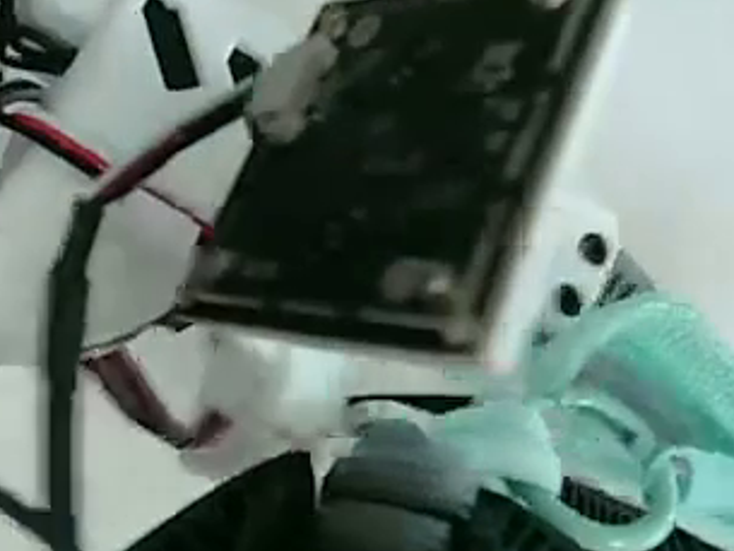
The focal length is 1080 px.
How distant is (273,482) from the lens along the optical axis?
129 mm

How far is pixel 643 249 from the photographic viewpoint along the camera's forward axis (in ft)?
1.348

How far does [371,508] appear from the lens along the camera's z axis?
0.126 meters

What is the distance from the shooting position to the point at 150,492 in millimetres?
332

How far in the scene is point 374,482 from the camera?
12.9 centimetres

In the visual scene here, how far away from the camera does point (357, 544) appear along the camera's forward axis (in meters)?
0.124

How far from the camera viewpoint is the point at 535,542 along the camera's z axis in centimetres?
11.7

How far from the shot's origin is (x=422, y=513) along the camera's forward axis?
128 millimetres

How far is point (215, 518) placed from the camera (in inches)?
4.79
